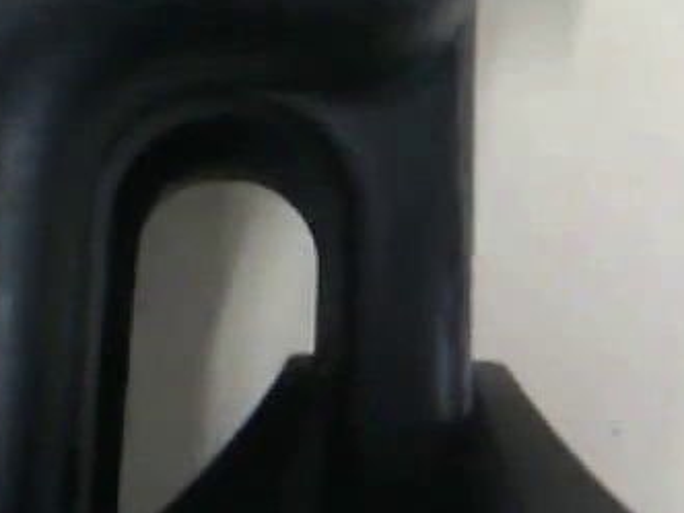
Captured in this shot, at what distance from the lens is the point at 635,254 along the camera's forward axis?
6.20 inches

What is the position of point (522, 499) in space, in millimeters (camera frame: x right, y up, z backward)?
(15, -20, -86)

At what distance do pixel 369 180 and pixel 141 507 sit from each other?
66 mm

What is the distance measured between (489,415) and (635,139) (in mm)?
74

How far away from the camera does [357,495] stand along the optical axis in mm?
101

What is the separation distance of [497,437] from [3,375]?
0.147ft

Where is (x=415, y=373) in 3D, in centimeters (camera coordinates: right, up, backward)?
(0.7, -1.2, -10.1)

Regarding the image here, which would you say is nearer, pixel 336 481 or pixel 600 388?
pixel 336 481

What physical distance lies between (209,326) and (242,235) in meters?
0.014

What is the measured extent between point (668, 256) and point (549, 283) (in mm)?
20

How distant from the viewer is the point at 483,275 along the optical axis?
0.153m

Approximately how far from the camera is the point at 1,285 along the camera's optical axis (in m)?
0.077

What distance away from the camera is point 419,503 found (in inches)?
4.03

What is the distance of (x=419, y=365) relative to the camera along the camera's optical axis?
101 mm

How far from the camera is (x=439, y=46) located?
0.309ft

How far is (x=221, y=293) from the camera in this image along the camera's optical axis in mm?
147

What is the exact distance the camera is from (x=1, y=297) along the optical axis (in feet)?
0.253

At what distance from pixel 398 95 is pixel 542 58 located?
2.59 inches

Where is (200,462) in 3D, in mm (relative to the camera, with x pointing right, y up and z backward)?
(-20, -29, -145)

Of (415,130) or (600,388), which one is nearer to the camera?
(415,130)
